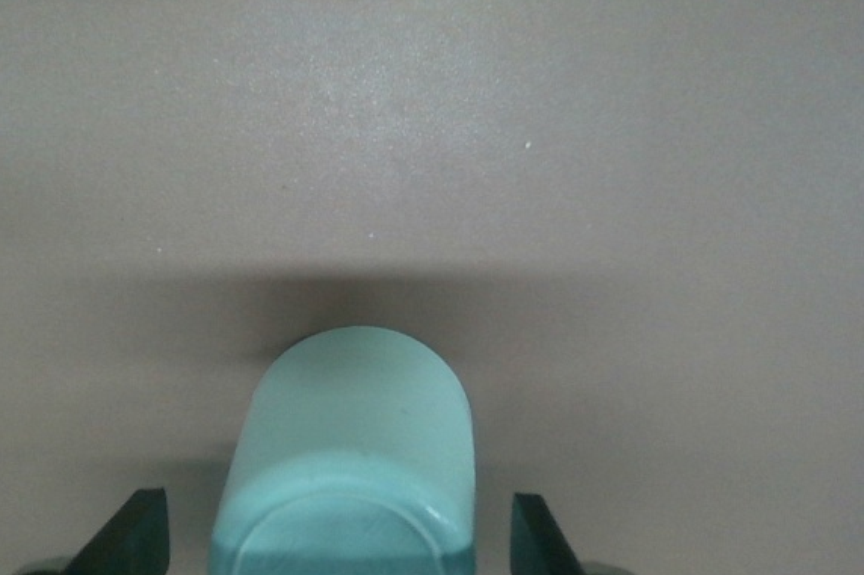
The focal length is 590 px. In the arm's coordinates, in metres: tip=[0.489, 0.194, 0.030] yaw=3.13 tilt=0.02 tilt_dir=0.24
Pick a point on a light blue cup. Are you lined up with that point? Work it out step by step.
Light blue cup: at (349, 513)
Where the gripper would land: (345, 507)
Gap right in the image ≈ 0.005 m
Gap up in the image ≈ 0.023 m
Image right, in the arm's axes = (cos(yaw), sin(yaw)) = (cos(3.13), sin(3.13)) = (-1.000, 0.012)
Image up, in the arm's axes = (-sin(yaw), cos(yaw)) = (-0.012, -1.000)
Move = gap right × image right + gap up × image up = 0.005 × (-1.000, 0.012) + 0.023 × (-0.012, -1.000) = (-0.005, -0.023) m
Goal = tip + move = (0.489, 0.194) + (-0.005, -0.023) = (0.484, 0.171) m
Length of the move = √((-0.005)² + (-0.023)²) = 0.024 m
Lined up (within 0.02 m)? 0.024 ≥ 0.02, so no
